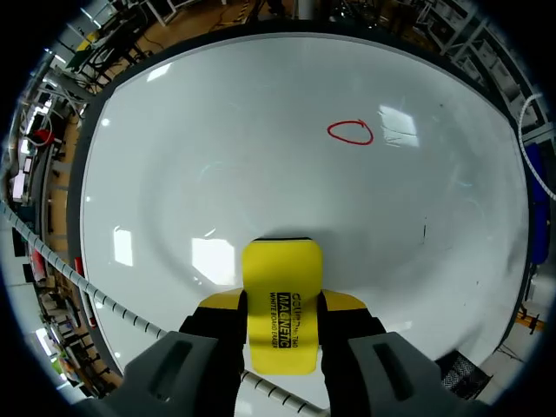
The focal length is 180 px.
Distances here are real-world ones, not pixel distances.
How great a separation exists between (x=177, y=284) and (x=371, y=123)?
22.4cm

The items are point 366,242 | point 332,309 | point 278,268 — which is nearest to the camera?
point 332,309

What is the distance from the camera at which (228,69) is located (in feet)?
0.478

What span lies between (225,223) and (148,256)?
9.4 centimetres

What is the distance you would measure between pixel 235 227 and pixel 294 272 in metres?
0.061

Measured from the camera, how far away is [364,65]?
0.136 metres

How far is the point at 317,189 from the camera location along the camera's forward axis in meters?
0.133

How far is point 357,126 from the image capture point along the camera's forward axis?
0.134 meters

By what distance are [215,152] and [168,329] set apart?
184 mm

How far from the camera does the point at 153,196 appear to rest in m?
0.143

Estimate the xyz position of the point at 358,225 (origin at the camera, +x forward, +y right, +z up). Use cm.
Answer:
(13.0, 5.7, -1.0)

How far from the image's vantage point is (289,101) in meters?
0.139

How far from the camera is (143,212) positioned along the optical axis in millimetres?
143

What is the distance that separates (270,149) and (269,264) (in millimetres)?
87

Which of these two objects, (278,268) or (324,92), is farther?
(324,92)

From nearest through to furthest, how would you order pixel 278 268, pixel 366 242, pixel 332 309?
pixel 332 309
pixel 278 268
pixel 366 242

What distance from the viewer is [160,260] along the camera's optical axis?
139mm

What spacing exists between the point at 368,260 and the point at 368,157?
0.082m

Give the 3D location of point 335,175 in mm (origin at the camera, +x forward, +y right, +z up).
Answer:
(133, 40, 29)

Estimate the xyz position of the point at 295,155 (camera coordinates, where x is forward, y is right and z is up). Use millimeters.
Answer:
(136, 10, 44)

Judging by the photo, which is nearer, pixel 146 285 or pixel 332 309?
pixel 332 309

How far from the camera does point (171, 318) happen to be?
0.136m

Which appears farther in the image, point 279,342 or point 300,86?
point 300,86
